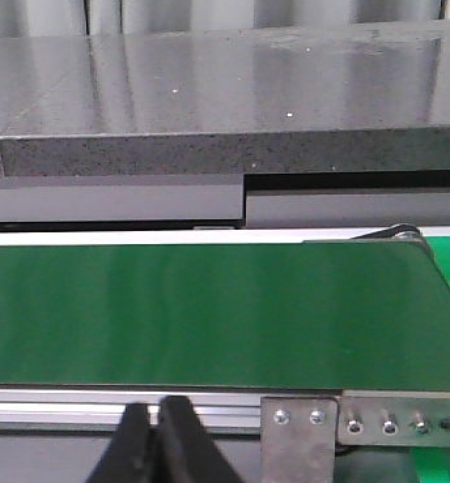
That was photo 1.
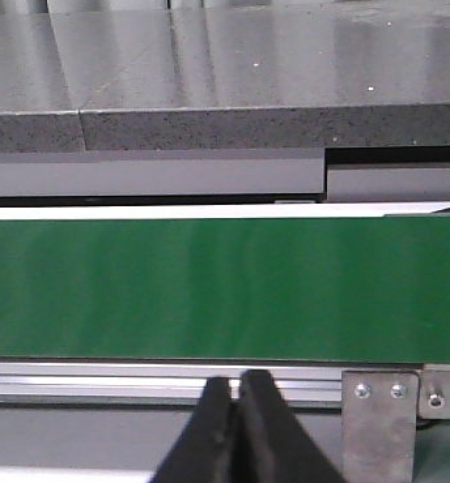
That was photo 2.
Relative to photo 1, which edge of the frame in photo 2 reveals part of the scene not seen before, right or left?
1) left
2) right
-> 1
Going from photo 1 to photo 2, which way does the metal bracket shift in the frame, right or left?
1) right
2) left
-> 1
